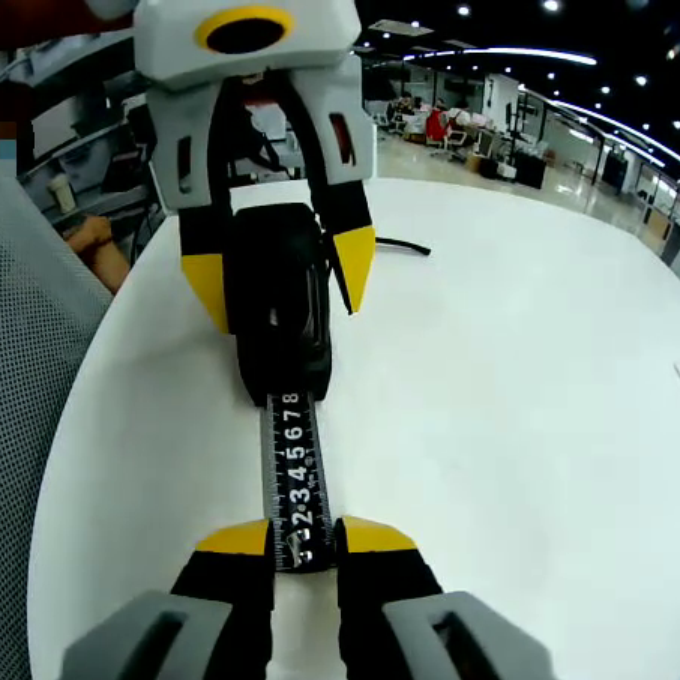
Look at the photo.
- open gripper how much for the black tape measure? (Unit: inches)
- About 0.9 inches.
